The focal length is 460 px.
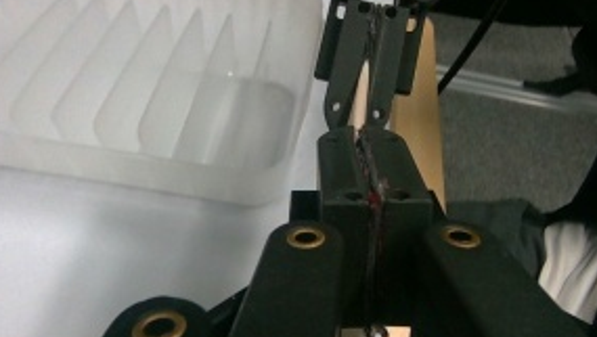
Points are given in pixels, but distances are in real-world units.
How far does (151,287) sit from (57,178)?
0.104 metres

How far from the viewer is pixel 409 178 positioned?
0.082m

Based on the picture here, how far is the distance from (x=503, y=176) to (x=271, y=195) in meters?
0.954

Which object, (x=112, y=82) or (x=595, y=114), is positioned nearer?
(x=112, y=82)

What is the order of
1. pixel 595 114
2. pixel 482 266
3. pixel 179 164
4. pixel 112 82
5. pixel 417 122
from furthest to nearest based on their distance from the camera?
pixel 595 114
pixel 417 122
pixel 112 82
pixel 179 164
pixel 482 266

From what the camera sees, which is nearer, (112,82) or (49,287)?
(49,287)

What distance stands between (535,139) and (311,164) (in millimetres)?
1045

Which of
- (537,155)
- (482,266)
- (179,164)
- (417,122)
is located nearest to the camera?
(482,266)

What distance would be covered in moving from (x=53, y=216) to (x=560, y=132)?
1.255 meters

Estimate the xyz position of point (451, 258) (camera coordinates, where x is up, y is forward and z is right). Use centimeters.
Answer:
(-1.3, 6.5, 2.2)

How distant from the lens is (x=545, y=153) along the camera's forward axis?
1.148 meters

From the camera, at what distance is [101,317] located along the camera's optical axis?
0.848 ft

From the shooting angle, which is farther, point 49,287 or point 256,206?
point 256,206

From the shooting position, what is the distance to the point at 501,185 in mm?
1080

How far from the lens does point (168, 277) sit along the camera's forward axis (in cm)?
27.5

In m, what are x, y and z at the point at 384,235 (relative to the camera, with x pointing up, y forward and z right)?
(-0.011, 0.077, 0.015)

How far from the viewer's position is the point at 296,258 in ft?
0.222

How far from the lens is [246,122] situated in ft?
1.153

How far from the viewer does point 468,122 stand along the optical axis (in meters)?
1.191

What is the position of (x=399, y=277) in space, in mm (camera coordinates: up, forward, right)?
(-19, 79, 18)

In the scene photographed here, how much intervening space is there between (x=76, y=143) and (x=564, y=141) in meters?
1.242

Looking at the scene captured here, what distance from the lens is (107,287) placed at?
26.8 centimetres

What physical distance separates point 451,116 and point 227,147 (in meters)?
0.987
